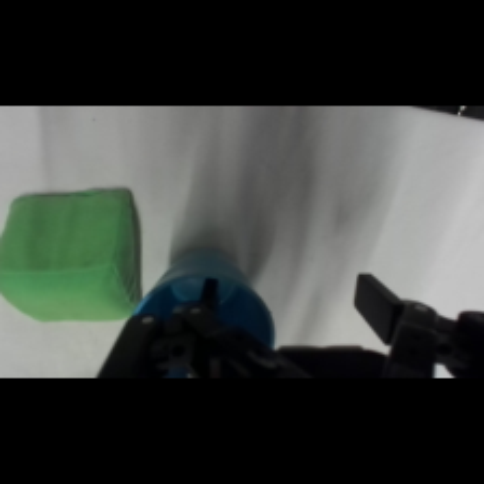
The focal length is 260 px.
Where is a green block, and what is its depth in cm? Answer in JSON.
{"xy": [72, 256], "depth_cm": 16.4}
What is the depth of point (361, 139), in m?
0.197
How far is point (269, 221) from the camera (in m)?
0.208
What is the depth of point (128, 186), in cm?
19.1
